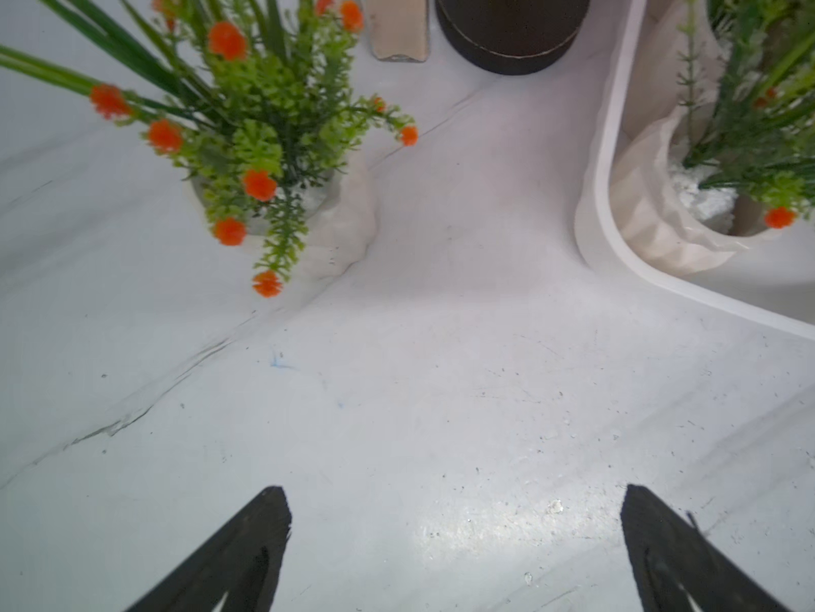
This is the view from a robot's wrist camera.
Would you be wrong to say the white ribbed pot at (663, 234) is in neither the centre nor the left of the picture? no
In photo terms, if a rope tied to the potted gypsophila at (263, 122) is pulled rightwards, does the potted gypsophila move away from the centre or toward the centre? toward the centre
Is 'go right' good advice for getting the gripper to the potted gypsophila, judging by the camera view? no
